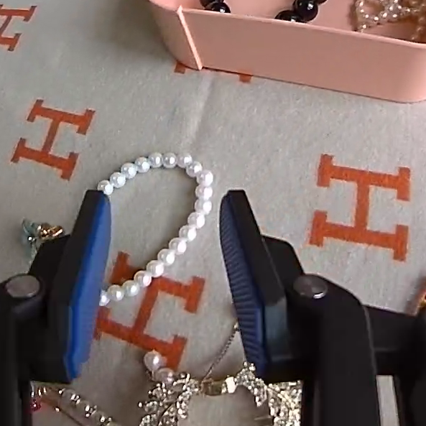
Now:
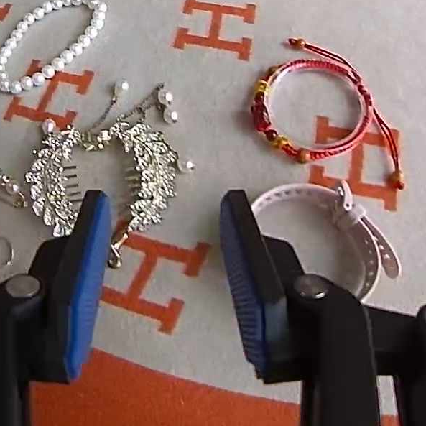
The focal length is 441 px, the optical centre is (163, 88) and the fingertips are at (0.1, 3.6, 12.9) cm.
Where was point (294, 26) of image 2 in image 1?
out of view
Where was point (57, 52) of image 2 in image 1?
[152, 247]
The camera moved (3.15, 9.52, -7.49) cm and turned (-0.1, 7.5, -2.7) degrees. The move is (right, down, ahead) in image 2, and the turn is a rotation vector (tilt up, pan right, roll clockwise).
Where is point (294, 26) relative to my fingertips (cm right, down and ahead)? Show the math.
Match in image 1: out of view, so can't triangulate
Depth ≈ 25.7 cm
Right of the camera ≈ 7.9 cm
Down from the camera ≈ -3.7 cm
Offset = (right, down, depth) - fingertips = (7.9, -3.7, 25.7) - (0.1, 3.6, 12.9) = (7.8, -7.3, 12.8) cm
Would closing now pinch that exact spot? no
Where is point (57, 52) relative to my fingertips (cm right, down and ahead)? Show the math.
Match in image 1: (152, 247)
Lens distortion: small
Without the rotation = (152, 247) rotated by (0.1, -7.5, 2.7) degrees = (86, 246)
Parallax in y = 246 - 52 = 194 px
Pixels from centre = 246 - 88 = 158 px
Depth = (focal length × move down - pixels from centre × move ahead) / parallax = (441 × 9.52 - 158 × (-7.49)) / 194 = (4198.32 - (-1183.42)) / 194 = 5381.74 / 194 = 27.7 cm
Right of the camera = (x - centre x) × depth / focal length = (57 - 163) × 27.7 / 441 = -6.7 cm
Down from the camera = (y - centre y) × depth / focal length = (52 - 88) × 27.7 / 441 = -2.3 cm
Offset = (right, down, depth) - fingertips = (-6.7, -2.3, 27.7) - (0.1, 3.6, 12.9) = (-6.8, -5.9, 14.8) cm
Would closing now pinch that exact spot? no
